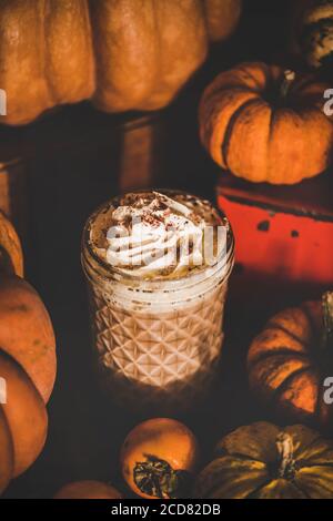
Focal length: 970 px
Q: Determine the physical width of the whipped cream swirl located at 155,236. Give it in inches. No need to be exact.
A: That'd be about 2 in.
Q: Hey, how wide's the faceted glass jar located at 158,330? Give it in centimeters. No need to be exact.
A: Around 6 cm, I'd say.
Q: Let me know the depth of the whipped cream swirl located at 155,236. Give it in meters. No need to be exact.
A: 0.45 m.
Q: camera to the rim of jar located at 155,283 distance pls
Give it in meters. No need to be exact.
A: 0.45 m, roughly.
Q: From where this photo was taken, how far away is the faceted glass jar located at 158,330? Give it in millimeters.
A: Roughly 472 mm from the viewpoint.
